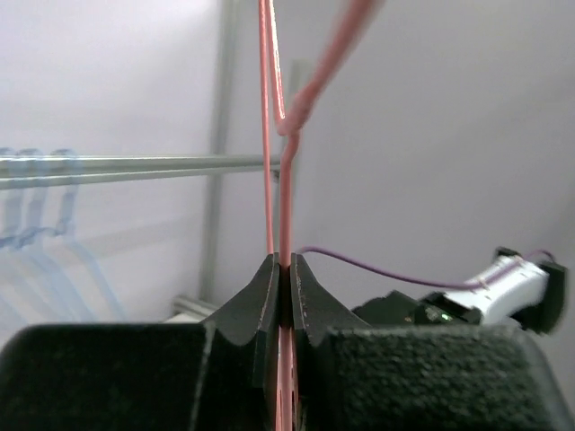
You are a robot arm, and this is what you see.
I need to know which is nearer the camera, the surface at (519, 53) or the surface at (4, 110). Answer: surface at (4, 110)
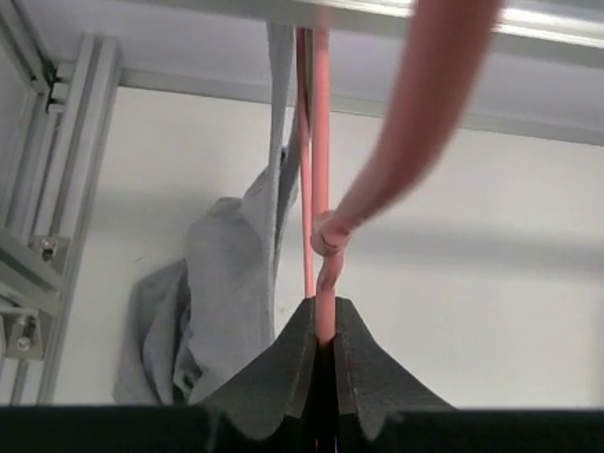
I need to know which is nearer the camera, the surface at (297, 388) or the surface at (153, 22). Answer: surface at (297, 388)
